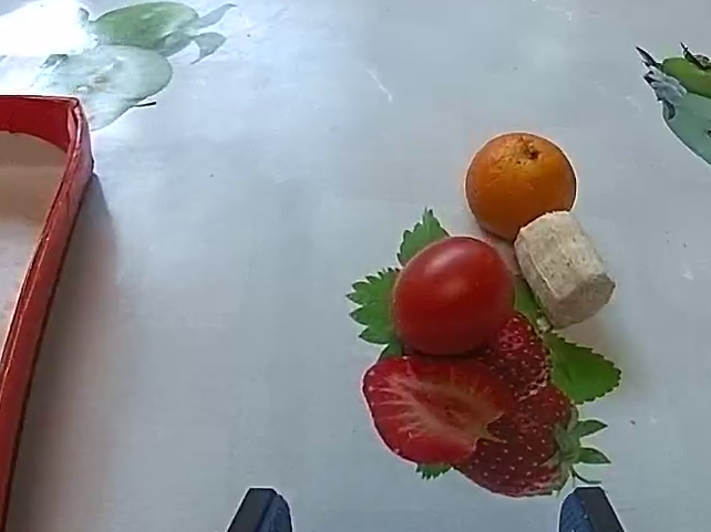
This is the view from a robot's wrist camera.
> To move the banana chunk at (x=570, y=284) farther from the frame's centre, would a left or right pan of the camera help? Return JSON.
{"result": "left"}
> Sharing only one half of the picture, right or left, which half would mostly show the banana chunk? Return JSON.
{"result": "right"}
